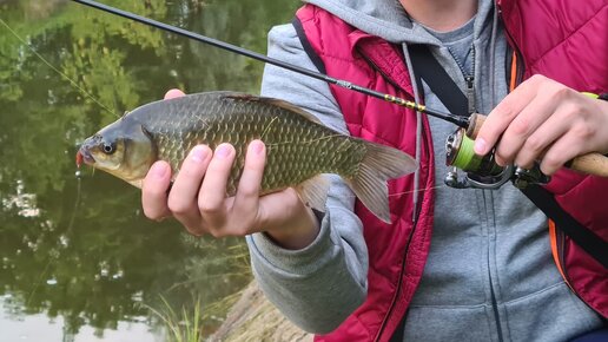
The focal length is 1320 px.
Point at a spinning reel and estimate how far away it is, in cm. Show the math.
Position in the image: (483, 168)
Opposite edges: (445, 156), (548, 182)
Apparent span = √((548 - 445)² + (182 - 156)²) = 106 px
True span ≈ 10.0 cm
Distance from the camera = focal length × true span / apparent span = 1320 × 10.0 / 106 = 124.5 cm
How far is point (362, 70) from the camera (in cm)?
144.0
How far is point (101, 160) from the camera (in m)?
1.19
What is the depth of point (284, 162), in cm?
123.5
